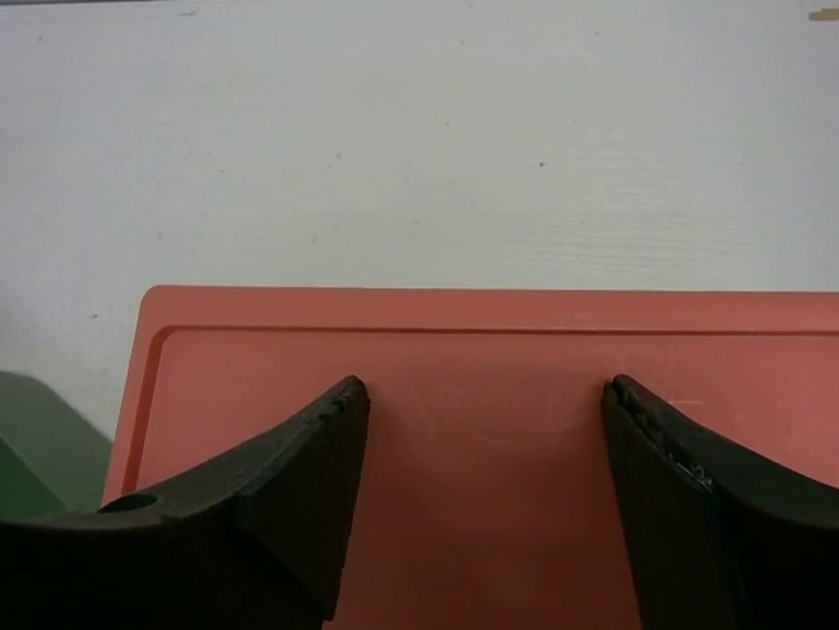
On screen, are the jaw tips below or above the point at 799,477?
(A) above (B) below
A
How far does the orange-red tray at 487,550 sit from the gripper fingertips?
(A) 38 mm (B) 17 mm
A
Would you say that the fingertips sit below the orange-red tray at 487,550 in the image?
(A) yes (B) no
B
